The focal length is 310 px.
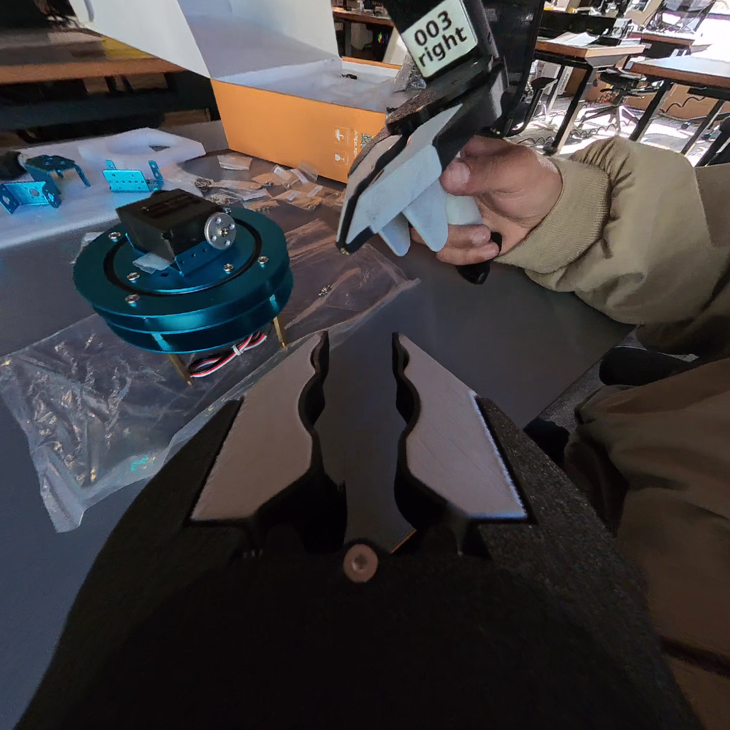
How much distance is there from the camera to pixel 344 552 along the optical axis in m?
0.054

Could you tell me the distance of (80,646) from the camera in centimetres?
4.5

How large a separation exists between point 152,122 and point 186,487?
6.961ft

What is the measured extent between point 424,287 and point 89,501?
0.947 ft

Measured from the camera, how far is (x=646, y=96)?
10.315ft

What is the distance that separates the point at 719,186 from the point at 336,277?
0.305 meters

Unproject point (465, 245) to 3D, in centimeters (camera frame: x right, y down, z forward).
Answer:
(7.6, -9.1, 23.4)

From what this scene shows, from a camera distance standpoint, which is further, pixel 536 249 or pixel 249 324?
pixel 536 249

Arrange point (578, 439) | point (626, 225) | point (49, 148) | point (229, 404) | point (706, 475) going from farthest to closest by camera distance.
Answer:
point (49, 148) → point (578, 439) → point (626, 225) → point (706, 475) → point (229, 404)

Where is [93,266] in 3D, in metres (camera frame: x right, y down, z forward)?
(-0.156, -0.056, 0.176)

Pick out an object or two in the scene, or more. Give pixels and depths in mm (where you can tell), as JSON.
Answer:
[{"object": "clear plastic bag", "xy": [79, 414]}, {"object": "grey worktop", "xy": [494, 335], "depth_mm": 262}]

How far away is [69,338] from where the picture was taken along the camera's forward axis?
0.237 metres

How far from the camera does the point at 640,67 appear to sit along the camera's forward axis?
59.89 inches

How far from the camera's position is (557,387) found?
9.11 inches

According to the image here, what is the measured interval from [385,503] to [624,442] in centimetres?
18.6

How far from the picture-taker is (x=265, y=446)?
0.255 feet

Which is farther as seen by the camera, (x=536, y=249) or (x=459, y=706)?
(x=536, y=249)

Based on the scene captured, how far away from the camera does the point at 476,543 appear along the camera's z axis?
0.062 meters
